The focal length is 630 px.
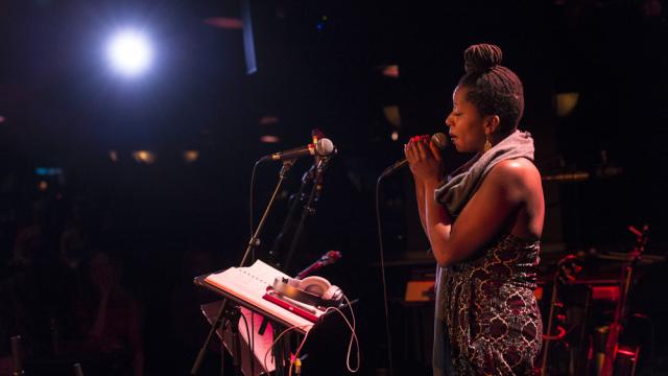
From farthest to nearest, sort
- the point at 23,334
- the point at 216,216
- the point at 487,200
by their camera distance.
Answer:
the point at 216,216, the point at 23,334, the point at 487,200

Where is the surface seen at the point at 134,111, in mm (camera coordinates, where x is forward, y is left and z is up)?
(10219, 3251, 1248)

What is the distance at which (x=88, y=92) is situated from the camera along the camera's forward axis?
9.08 meters

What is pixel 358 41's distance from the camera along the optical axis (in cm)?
523

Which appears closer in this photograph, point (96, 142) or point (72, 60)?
point (72, 60)

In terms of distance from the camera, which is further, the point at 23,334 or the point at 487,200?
the point at 23,334

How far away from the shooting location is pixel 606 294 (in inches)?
165

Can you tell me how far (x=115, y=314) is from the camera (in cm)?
458

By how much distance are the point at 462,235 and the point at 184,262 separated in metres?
3.48

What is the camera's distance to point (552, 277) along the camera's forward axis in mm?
3939

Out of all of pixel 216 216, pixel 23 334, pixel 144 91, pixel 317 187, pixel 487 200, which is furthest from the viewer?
pixel 144 91

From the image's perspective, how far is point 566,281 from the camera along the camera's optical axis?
387 cm

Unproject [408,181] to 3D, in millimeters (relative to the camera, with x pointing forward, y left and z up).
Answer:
(5035, -598, 54)

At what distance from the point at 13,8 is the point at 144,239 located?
2922 millimetres

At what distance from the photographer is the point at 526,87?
4.70 m

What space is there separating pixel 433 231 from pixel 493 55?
20.9 inches

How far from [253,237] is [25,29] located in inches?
235

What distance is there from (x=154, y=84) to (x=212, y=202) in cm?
198

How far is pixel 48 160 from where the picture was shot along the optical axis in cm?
1211

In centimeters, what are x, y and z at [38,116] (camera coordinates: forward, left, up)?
(980, 461, 112)

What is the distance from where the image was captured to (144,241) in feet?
21.7

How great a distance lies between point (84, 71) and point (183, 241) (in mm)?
3249
